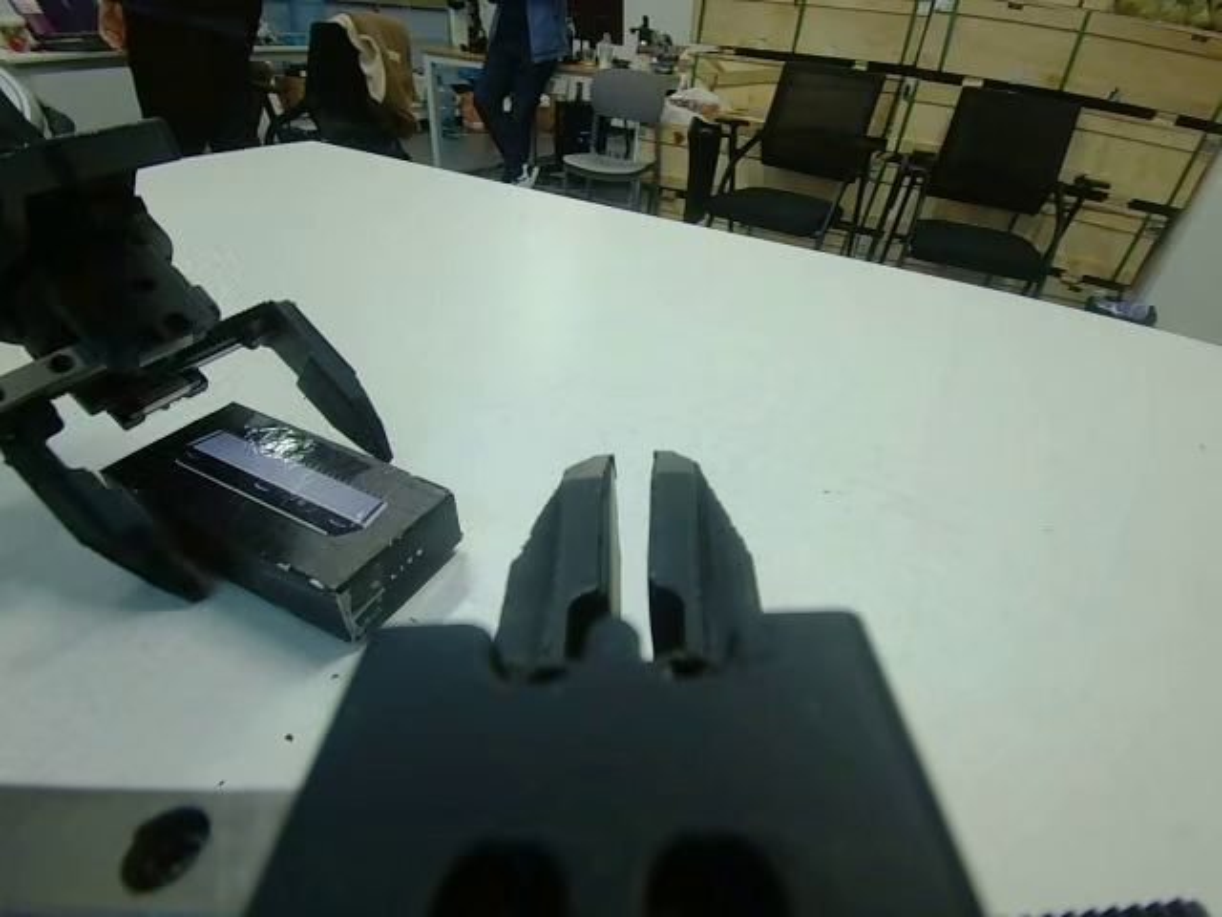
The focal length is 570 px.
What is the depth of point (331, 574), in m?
0.177
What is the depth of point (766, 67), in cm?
277.9
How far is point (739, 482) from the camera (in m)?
0.277
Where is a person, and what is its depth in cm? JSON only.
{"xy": [526, 58], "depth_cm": 311.4}
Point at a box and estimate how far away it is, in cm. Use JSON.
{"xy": [365, 554], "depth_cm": 18.3}
